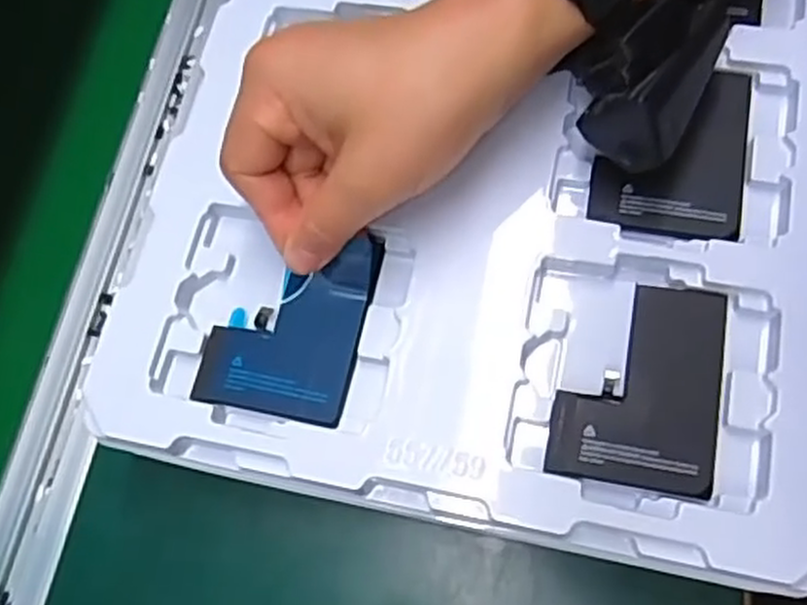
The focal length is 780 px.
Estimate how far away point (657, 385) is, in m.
0.288
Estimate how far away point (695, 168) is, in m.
0.319
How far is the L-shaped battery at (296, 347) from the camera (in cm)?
30.8
